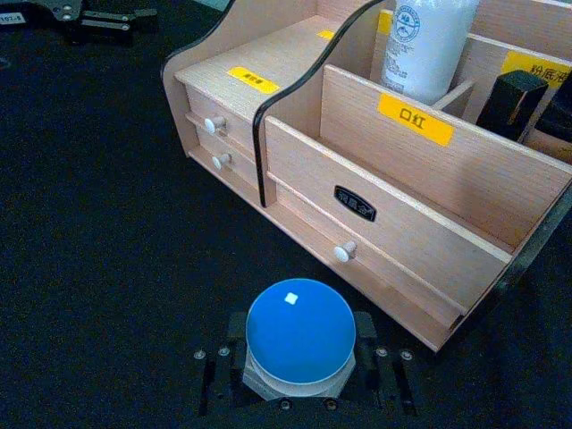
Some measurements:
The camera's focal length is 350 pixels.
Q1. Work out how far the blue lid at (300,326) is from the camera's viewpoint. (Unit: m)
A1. 0.16 m

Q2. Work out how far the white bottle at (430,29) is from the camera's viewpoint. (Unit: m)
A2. 0.19 m

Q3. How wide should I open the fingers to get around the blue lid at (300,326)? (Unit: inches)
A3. 2 in

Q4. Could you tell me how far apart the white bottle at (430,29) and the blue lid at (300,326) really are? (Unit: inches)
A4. 7 in

